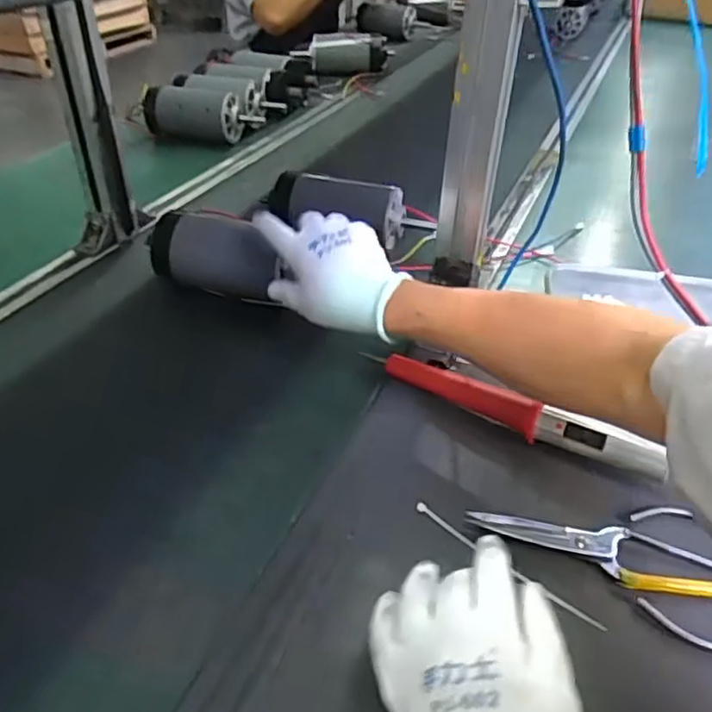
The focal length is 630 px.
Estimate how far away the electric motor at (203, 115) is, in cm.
107.1
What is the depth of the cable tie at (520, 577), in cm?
44.0
